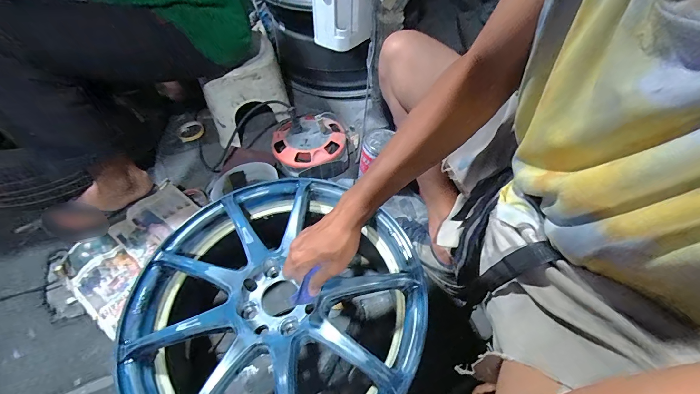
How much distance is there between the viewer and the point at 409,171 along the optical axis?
0.381 m

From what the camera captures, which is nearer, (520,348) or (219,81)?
(520,348)

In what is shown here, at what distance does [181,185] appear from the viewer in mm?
817

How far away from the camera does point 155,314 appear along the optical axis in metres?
0.463

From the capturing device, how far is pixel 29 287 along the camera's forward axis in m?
0.657

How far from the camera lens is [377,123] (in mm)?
863

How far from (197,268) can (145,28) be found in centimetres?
47.5

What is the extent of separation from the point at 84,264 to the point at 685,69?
884 millimetres

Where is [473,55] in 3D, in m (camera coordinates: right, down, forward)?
(0.136, -0.155, 0.336)

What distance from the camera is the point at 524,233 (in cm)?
33.4

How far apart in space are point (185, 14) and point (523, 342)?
0.782 metres

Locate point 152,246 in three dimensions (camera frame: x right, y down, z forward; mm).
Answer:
(-425, 107, 660)

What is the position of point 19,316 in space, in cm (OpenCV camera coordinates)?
(-66.7, 24.1, 61.9)

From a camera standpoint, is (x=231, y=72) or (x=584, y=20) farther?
(x=231, y=72)

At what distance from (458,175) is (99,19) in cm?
66.4

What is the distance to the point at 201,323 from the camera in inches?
16.86

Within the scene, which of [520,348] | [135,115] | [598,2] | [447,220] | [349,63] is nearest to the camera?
[598,2]

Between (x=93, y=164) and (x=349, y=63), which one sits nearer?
(x=93, y=164)

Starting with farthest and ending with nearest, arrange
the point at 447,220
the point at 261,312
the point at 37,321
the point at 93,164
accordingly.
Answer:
the point at 93,164 → the point at 37,321 → the point at 447,220 → the point at 261,312

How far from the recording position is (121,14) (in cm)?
54.9

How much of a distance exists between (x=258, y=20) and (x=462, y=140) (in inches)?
38.38

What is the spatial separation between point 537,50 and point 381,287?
33.7cm

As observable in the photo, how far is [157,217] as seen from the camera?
2.331 feet
